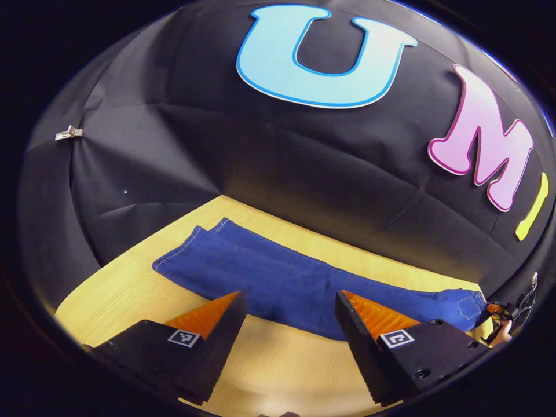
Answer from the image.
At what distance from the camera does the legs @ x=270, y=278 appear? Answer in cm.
roughly 32.7 cm
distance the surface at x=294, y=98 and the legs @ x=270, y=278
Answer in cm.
roughly 38.1 cm
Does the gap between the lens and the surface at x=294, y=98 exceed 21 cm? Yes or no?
yes
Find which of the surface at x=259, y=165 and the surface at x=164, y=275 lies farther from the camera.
the surface at x=259, y=165
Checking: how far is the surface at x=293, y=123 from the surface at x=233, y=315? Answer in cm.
roughly 35.0 cm
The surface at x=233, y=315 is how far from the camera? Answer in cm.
roughly 11.4 cm
